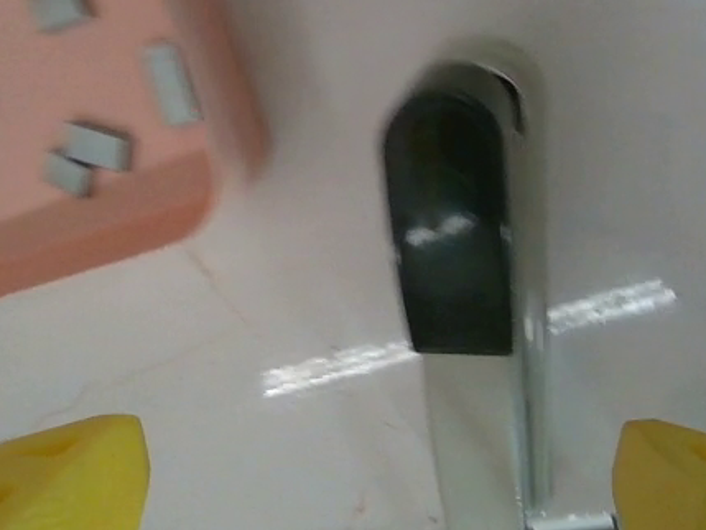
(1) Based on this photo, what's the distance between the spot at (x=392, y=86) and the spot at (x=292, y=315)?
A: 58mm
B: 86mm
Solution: B
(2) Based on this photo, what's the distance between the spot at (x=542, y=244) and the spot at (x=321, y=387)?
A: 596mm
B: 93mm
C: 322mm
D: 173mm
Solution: B
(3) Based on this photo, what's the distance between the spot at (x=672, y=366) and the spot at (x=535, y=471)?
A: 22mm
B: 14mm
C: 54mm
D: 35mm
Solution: C
